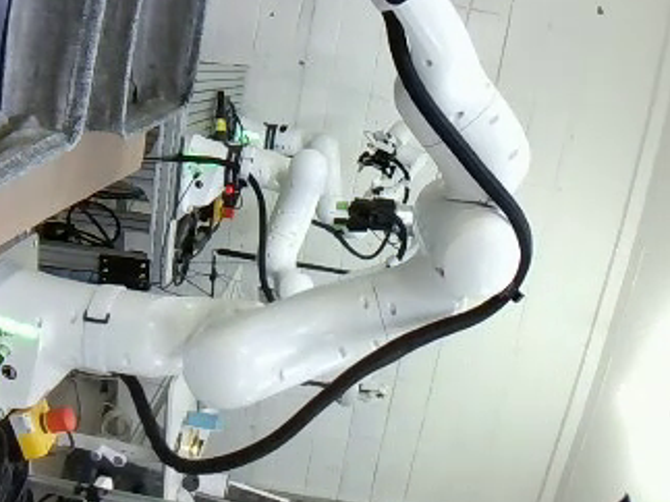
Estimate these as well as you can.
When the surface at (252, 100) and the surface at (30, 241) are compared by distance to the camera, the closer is the surface at (30, 241).
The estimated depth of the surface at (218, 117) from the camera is 2.2 m.
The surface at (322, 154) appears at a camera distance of 2.0 m.
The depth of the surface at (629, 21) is 3.4 m.
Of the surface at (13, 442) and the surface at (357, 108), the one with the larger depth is the surface at (357, 108).
